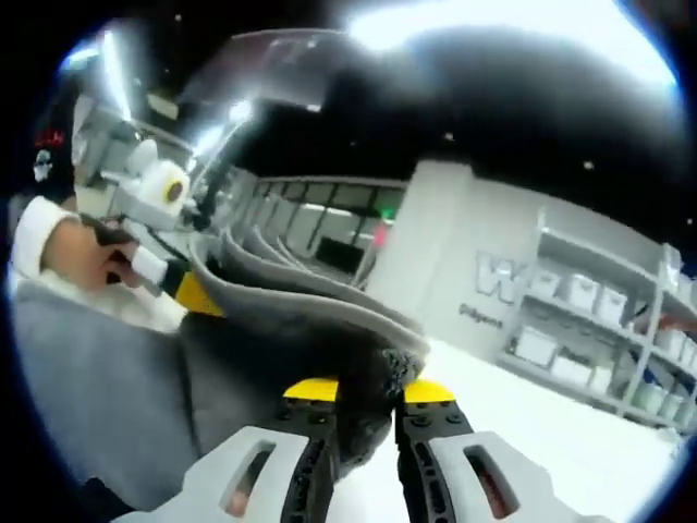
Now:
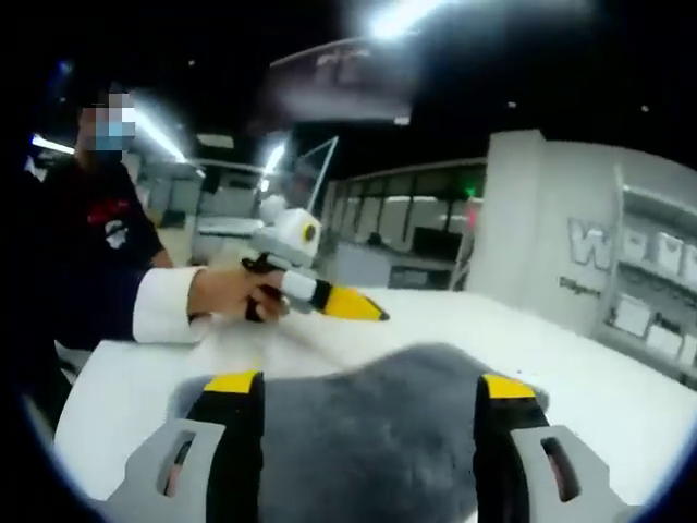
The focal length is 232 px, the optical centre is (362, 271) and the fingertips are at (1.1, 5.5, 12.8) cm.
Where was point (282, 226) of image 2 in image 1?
[146, 179]
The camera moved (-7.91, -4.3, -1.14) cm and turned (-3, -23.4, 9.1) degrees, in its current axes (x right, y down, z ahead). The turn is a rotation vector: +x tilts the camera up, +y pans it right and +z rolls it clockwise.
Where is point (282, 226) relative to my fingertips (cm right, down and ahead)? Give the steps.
Match in image 1: (146, 179)
Lens distortion: too large to triangulate
Depth ≈ 25.4 cm
Right of the camera ≈ -9.3 cm
Down from the camera ≈ -5.2 cm
From the fingertips = (right, down, depth) − fingertips = (-9.3, -5.2, 25.4) − (1.1, 5.5, 12.8) = (-10.4, -10.7, 12.6) cm
Between the fingers? no
